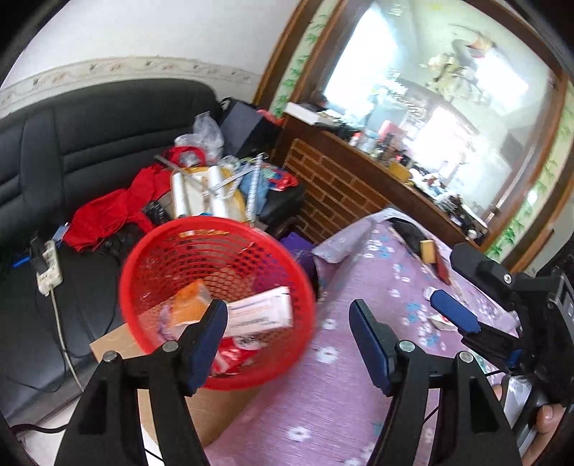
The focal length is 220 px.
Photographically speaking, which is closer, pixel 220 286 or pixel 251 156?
pixel 220 286

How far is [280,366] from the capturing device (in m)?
0.174

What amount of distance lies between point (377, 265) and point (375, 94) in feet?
3.337

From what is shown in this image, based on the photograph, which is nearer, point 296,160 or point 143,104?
point 143,104

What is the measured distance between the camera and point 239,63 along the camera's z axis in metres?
1.017

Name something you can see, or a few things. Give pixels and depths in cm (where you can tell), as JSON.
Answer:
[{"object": "purple flowered cloth", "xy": [341, 376], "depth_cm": 21.4}, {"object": "black sofa", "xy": [72, 151]}, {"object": "red mesh basket", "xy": [232, 282]}]

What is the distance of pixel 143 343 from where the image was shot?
0.135 meters

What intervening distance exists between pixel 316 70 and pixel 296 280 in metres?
1.185

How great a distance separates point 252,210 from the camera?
0.794m

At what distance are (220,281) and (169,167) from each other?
26.45 inches

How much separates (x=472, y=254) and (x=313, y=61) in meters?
1.217

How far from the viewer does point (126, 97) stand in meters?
0.545

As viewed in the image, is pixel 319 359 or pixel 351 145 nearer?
pixel 319 359

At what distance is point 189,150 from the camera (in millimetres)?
770

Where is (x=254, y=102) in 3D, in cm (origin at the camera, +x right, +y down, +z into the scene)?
(-19.4, -87.4, 112.2)

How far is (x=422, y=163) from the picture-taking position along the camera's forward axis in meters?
0.903

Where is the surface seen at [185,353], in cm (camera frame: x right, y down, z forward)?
(-3.8, 4.1, 7.0)

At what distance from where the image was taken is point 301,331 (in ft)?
0.707
